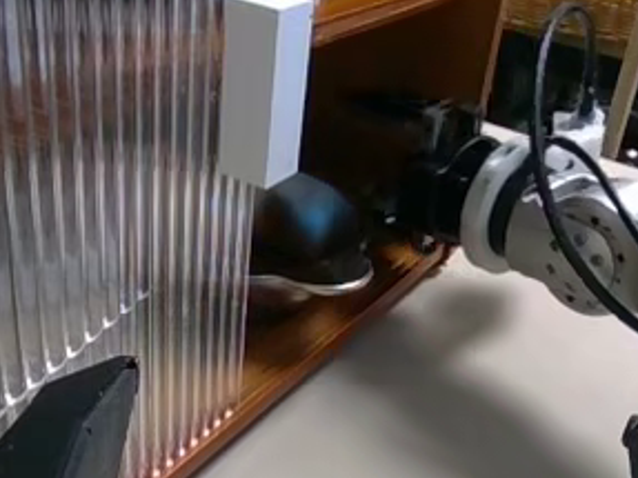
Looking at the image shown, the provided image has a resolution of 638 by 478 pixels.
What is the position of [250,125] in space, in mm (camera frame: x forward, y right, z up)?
(280, -21, 34)

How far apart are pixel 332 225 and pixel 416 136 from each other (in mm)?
86

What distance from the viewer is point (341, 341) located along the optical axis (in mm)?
420

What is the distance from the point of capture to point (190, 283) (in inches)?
11.83

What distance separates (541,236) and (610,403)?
0.09 meters

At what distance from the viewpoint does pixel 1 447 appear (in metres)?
0.08

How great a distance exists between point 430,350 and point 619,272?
0.352ft

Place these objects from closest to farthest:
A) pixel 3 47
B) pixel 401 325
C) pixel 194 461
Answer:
pixel 3 47
pixel 194 461
pixel 401 325

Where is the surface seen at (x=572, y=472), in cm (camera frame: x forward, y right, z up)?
(37.0, 11.0, -10.1)

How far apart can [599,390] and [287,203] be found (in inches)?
7.10

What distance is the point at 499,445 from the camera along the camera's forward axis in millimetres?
381

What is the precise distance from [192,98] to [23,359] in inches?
3.59

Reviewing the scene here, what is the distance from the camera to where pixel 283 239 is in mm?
391

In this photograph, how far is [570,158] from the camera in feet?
1.35

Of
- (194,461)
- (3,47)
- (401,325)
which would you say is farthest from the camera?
(401,325)

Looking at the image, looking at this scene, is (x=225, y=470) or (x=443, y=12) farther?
(x=443, y=12)

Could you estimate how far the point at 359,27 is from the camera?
373 mm

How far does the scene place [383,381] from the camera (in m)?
0.41

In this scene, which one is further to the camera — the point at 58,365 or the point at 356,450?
the point at 356,450

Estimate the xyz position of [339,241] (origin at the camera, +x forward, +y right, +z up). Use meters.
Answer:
(0.400, 0.009, -0.002)

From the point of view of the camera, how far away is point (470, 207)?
427 mm

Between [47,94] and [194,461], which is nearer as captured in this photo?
[47,94]
